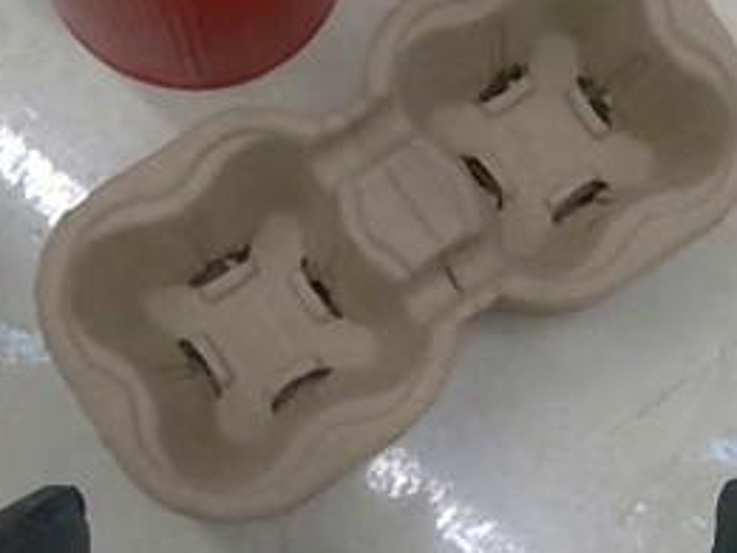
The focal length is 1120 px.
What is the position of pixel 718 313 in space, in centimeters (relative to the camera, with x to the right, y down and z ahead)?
(12.3, 1.3, 38.7)

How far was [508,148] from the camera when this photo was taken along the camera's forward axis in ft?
1.201

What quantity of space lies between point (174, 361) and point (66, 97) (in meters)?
0.111

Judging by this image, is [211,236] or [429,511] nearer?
[211,236]

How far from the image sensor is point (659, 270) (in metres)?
0.389

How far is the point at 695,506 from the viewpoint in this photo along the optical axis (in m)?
0.373

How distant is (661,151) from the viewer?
0.359 m

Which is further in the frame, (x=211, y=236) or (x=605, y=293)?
(x=211, y=236)

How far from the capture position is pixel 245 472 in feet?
1.041

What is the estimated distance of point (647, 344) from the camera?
15.10 inches

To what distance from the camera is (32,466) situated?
0.368 m

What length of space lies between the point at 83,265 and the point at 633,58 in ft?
0.576

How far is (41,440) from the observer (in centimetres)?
36.9

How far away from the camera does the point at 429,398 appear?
0.312m

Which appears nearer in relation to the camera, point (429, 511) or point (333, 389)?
point (333, 389)

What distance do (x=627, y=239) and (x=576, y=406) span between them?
0.260 ft

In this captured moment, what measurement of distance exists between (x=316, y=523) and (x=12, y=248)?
137mm

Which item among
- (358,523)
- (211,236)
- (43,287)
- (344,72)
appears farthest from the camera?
(344,72)

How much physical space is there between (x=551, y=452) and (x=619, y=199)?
0.091 metres

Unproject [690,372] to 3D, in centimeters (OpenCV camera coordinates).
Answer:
(11.2, 3.4, 38.2)

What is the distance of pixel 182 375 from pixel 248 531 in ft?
0.207

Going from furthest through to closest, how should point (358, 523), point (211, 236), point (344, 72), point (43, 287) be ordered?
point (344, 72) → point (358, 523) → point (211, 236) → point (43, 287)

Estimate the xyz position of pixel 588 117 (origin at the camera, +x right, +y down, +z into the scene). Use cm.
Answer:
(7.1, -5.1, 36.5)
